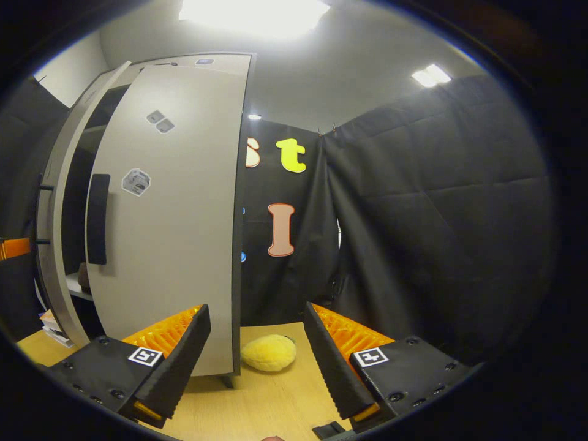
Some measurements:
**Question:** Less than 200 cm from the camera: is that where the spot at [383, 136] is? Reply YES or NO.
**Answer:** YES

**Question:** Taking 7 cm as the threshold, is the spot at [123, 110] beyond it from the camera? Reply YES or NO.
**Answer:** YES

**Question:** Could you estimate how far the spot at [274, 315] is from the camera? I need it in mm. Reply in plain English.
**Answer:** Relative to the camera, the spot at [274, 315] sits at a depth of 957 mm.

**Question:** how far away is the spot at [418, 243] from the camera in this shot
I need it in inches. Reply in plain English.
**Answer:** Looking through the camera, the spot at [418, 243] is about 26.1 in away.

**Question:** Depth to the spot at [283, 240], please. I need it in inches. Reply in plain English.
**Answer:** Measured from the camera, the spot at [283, 240] is 39.4 in away.

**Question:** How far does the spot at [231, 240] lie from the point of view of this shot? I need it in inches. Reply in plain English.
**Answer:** The spot at [231, 240] lies at roughly 11.5 in from the camera.

